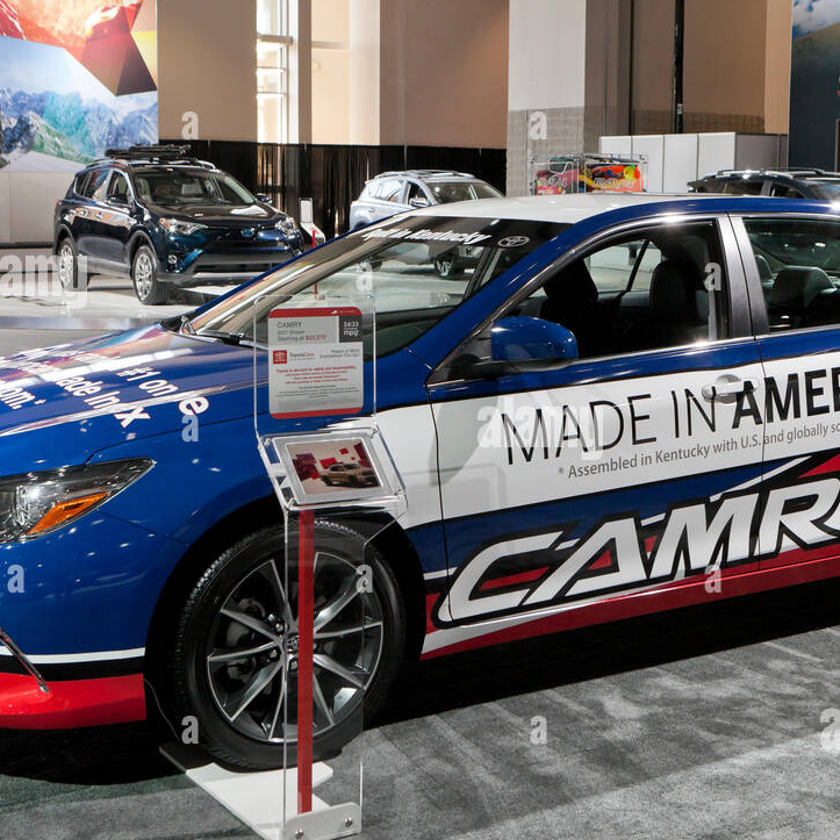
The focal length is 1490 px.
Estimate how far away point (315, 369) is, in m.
3.645
